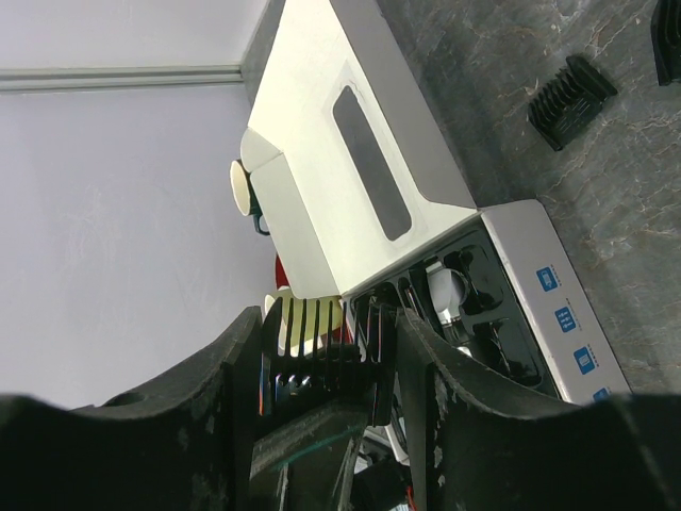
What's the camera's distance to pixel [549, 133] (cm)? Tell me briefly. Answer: Maybe 29 centimetres.
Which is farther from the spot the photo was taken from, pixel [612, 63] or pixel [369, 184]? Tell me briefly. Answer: Probably pixel [369, 184].
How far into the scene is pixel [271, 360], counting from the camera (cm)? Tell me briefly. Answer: Maybe 14 centimetres.
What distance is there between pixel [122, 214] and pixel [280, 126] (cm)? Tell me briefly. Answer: Best guess: 43 centimetres.
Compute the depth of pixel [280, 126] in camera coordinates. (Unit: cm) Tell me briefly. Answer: Maybe 52 centimetres.
